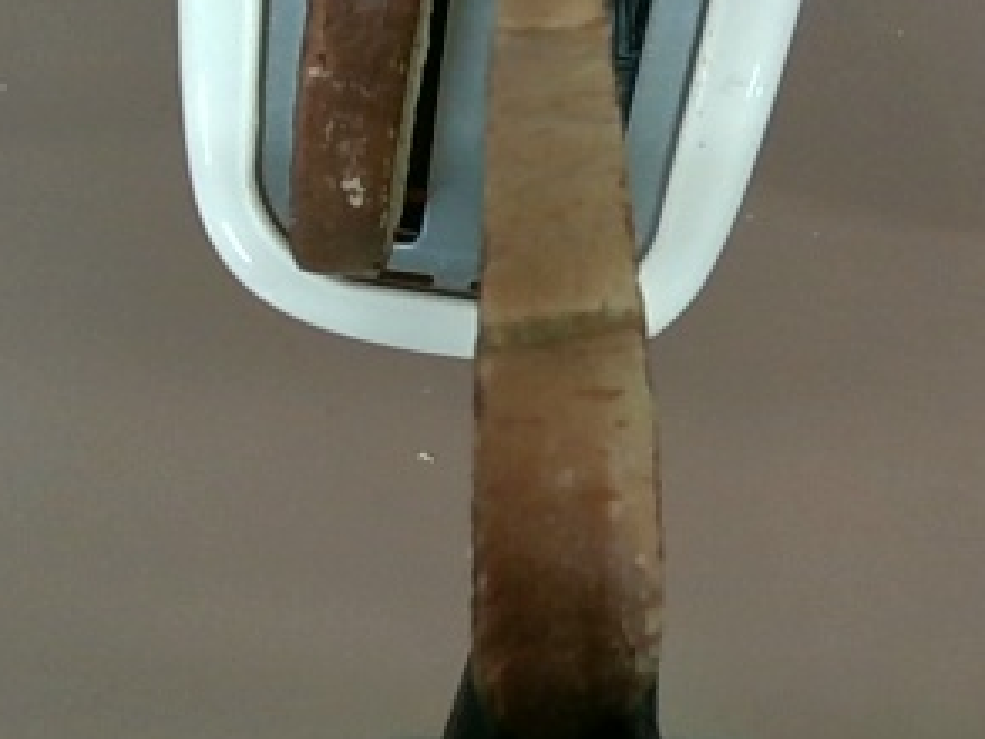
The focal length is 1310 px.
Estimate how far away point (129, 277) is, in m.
0.484
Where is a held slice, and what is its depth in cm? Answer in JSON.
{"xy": [559, 381], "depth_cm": 12.3}
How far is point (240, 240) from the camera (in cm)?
28.7
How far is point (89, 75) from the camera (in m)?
0.443
